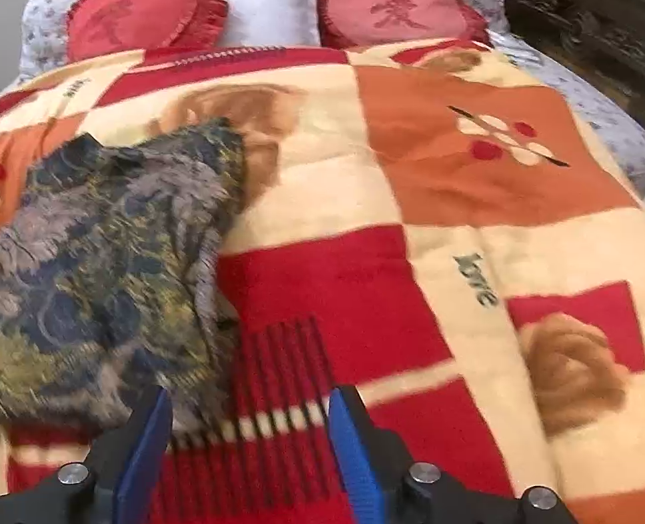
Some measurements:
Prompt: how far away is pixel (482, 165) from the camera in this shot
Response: 14.9 inches

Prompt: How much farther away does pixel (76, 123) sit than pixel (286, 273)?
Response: 4.3 inches

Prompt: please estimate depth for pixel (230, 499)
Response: 6.8 inches

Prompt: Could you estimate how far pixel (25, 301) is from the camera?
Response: 9.4 inches

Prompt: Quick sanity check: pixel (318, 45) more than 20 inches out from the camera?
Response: yes

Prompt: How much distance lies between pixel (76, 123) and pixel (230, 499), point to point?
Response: 16.7 inches

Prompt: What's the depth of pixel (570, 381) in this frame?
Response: 10.4 inches

